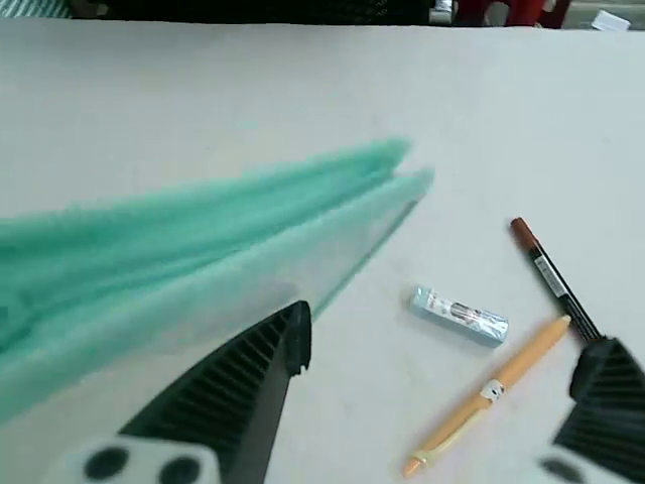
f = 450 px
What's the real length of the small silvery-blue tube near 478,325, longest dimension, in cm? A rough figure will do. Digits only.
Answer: 6
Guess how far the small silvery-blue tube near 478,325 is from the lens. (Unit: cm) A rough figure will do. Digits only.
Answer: 27
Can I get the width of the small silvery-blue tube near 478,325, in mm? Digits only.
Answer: 16
